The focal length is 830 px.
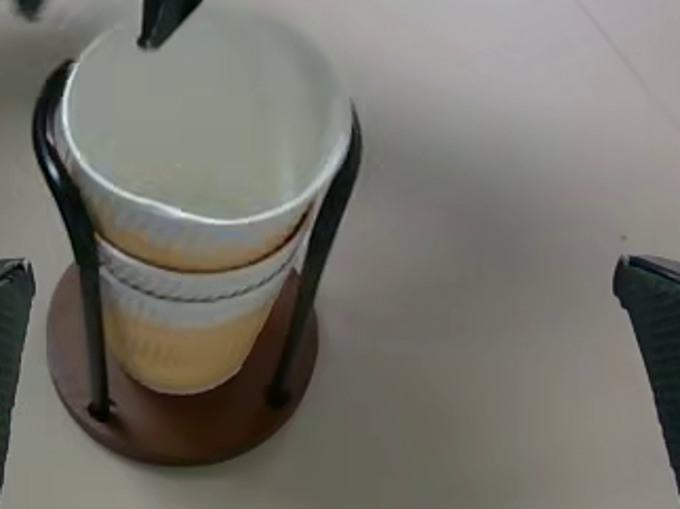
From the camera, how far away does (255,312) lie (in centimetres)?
24.7

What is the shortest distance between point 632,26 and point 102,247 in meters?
0.365

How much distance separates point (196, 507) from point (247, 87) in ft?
0.466

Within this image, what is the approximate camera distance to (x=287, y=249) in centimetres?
21.5

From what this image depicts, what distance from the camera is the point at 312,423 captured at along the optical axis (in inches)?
11.96

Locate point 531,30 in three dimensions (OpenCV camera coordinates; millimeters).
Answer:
(101, -120, 450)

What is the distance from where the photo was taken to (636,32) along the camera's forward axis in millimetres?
465

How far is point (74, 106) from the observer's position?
20.1 centimetres

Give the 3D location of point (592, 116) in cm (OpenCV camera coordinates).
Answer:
(12.3, -6.8, 42.1)

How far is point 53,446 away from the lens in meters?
0.279

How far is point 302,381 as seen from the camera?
0.307 m

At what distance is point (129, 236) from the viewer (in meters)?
0.196

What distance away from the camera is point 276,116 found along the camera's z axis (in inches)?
9.01

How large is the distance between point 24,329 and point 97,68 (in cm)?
12.6

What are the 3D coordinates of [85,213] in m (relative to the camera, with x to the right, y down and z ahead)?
(-0.062, -0.010, 0.196)
